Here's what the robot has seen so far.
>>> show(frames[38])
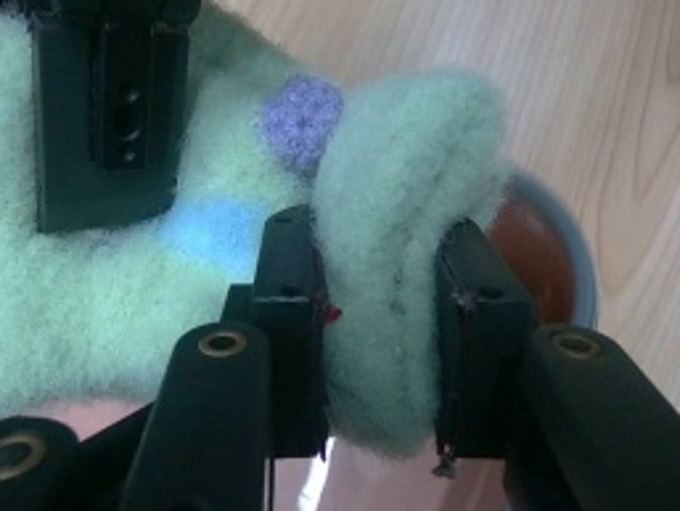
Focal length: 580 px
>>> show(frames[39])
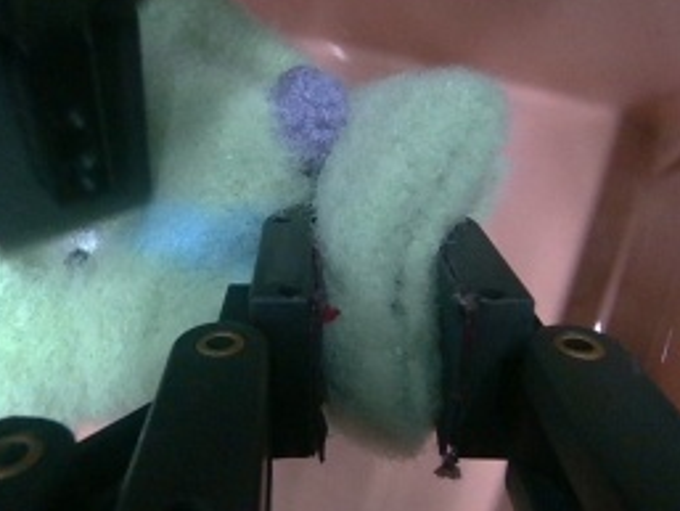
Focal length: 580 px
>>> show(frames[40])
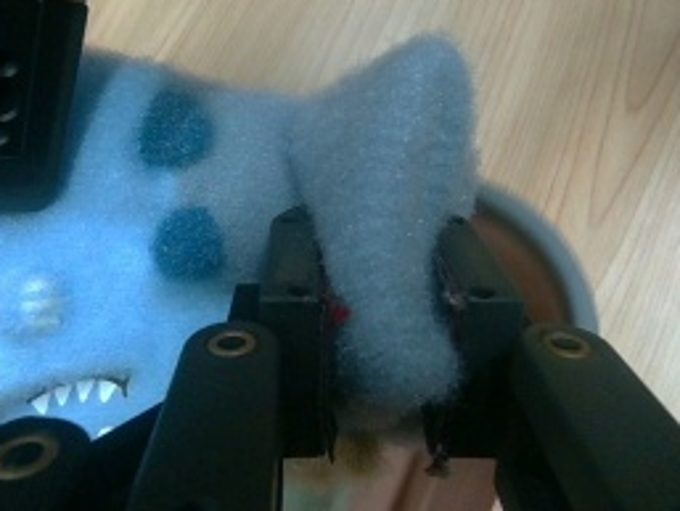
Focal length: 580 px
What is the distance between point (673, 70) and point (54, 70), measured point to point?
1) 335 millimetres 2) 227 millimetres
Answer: 2)
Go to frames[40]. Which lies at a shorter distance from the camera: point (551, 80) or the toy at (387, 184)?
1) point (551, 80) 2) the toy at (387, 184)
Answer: 2)
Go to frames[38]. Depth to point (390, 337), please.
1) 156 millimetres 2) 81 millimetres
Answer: 2)
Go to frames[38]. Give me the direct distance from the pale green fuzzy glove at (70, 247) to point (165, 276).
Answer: 17 millimetres.
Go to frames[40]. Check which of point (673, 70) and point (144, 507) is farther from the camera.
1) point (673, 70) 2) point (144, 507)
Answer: 1)
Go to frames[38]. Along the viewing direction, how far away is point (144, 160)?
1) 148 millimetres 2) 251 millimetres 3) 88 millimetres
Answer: 3)
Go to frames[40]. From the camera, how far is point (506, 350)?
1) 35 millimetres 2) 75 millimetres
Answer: 2)
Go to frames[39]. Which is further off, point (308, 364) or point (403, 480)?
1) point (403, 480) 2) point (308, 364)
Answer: 1)
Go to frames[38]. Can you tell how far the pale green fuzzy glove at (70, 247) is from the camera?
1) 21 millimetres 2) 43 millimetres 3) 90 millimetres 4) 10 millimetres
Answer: 3)
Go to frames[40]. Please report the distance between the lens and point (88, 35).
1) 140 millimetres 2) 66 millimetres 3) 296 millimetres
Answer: 3)
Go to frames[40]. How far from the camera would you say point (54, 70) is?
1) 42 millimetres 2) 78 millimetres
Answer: 2)
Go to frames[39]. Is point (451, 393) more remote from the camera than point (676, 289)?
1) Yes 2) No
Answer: 2)
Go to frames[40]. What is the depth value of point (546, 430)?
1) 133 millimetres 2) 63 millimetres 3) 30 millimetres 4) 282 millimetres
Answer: 2)
